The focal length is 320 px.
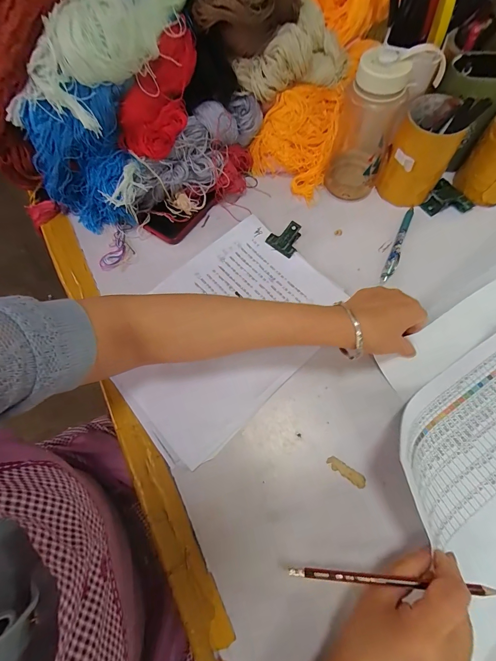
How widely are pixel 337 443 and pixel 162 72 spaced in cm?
52.0

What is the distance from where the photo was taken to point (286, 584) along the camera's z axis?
1.057 ft

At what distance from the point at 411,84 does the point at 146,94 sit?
33.9 centimetres

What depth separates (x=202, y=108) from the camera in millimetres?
475

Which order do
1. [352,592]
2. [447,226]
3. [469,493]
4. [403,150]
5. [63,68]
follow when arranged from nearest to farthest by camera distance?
[352,592]
[469,493]
[63,68]
[403,150]
[447,226]

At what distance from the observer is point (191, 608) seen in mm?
317

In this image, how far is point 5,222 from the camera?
4.578ft

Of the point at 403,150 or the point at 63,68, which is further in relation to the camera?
the point at 403,150

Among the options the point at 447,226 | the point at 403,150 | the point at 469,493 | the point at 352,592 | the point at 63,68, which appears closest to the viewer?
the point at 352,592

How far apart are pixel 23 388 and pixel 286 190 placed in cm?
45.4

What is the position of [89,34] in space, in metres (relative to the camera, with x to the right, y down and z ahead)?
(-0.185, -0.347, 0.371)

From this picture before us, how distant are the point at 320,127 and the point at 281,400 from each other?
438 millimetres

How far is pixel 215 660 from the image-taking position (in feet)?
0.994

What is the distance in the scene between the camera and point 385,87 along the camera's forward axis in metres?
0.385

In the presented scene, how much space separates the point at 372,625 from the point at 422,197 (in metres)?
0.534

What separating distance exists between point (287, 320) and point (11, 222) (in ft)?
5.217

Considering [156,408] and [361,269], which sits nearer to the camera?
[156,408]

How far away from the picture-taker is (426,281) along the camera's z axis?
448mm

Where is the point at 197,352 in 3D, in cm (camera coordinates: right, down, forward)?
(-5.3, 2.3, 33.3)

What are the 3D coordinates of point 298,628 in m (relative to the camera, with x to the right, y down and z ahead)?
(0.049, 0.291, 0.309)

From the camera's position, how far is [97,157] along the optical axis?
45.8cm

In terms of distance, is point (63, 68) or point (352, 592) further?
point (63, 68)

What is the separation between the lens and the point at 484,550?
32.9 centimetres
